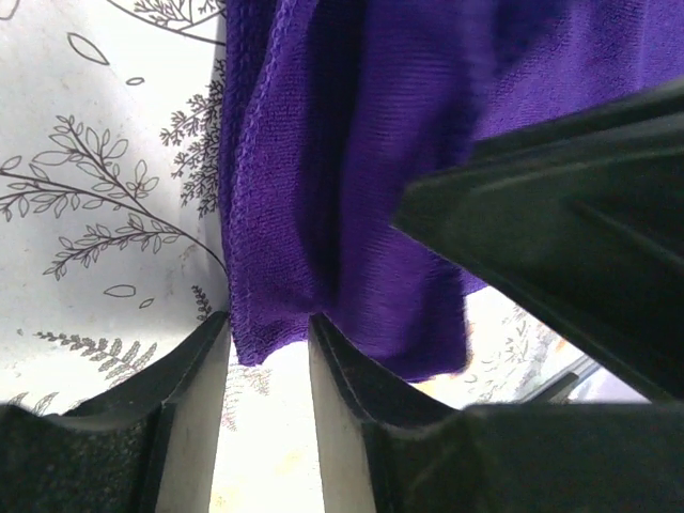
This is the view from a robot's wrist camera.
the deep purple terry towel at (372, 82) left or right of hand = Right
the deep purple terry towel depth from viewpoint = 0.121 m
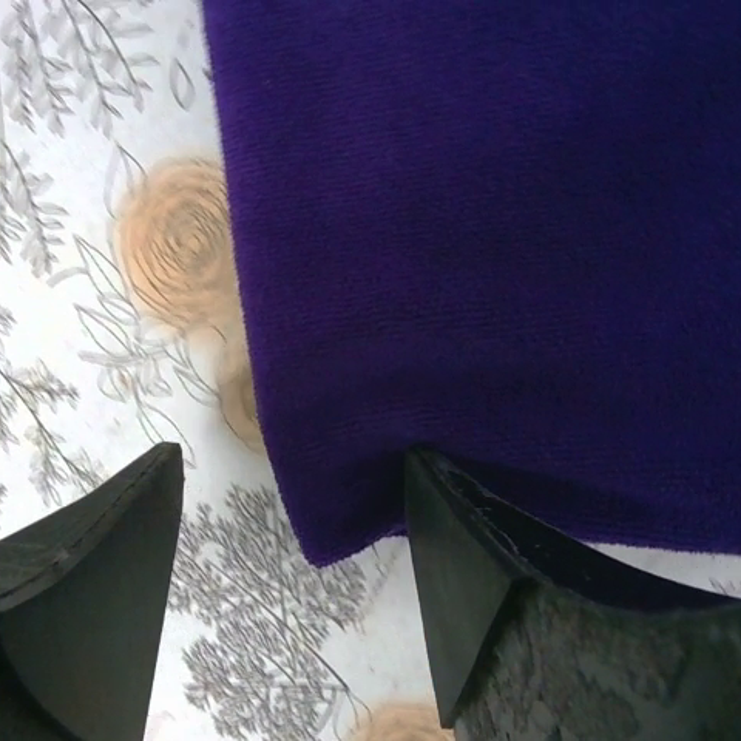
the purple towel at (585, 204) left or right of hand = Right
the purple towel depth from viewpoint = 0.129 m
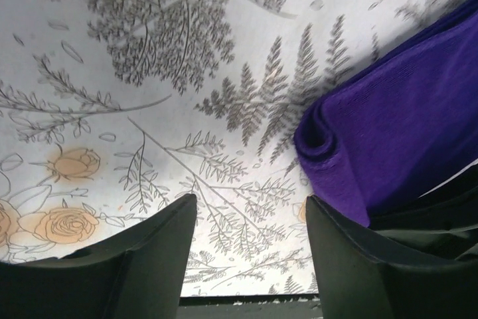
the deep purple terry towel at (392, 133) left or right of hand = Right
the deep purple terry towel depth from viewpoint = 0.200 m
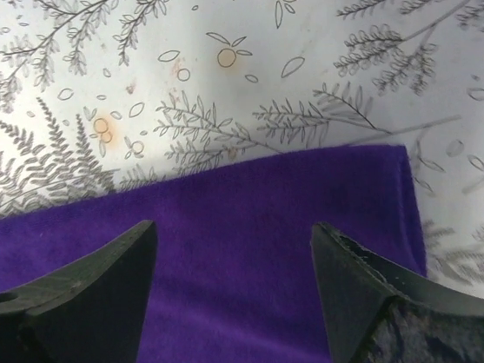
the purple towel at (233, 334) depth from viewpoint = 0.191 m
